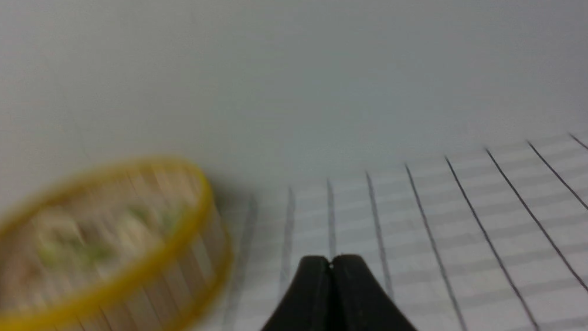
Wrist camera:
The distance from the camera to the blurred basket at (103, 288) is thirty-eight centimetres.
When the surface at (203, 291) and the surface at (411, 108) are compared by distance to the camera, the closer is the surface at (203, 291).
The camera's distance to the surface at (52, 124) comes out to sixty-two centimetres.
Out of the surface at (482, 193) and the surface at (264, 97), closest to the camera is the surface at (482, 193).
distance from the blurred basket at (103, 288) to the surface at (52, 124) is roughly thirty-one centimetres
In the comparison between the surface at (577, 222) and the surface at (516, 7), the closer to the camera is the surface at (577, 222).
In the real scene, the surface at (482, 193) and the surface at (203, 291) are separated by twenty-eight centimetres, point to point.
